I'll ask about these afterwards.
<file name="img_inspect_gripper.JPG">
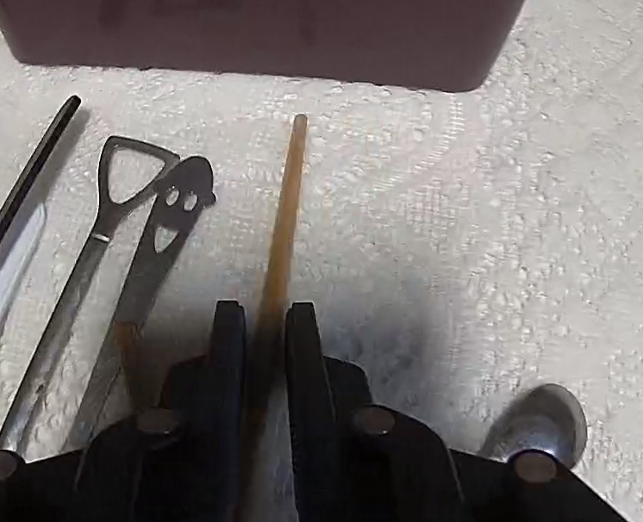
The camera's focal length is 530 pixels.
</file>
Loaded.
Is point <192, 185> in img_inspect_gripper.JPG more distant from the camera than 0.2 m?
No
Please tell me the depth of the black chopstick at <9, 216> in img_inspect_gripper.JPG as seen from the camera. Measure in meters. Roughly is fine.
Close to 0.13 m.
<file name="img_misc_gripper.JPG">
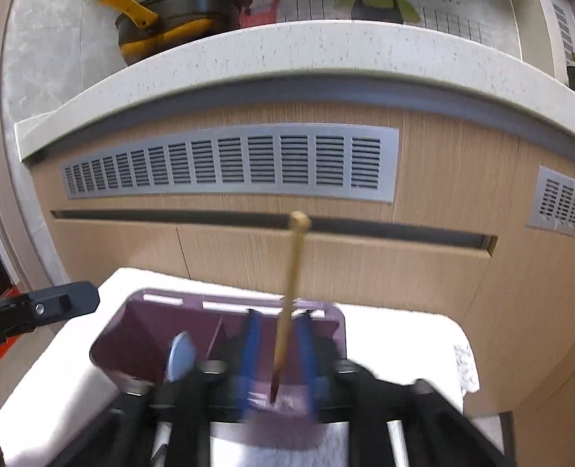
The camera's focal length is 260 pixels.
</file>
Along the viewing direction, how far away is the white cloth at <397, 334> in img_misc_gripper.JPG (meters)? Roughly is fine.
The white cloth at <397, 334> in img_misc_gripper.JPG sits about 0.28 m away.
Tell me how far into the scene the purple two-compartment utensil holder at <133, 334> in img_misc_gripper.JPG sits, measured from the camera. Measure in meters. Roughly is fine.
Close to 0.19 m.
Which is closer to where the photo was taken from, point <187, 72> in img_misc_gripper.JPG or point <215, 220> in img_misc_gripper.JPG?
Pretty sure it's point <187, 72> in img_misc_gripper.JPG.
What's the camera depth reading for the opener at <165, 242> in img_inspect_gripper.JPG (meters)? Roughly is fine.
Maybe 0.14 m.
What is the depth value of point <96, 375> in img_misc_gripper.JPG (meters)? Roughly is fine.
Roughly 0.21 m from the viewpoint.
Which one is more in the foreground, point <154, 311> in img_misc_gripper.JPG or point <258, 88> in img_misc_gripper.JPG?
Point <154, 311> in img_misc_gripper.JPG, it seems.
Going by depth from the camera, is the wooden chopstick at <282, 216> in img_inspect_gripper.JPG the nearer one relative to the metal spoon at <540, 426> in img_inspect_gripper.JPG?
No
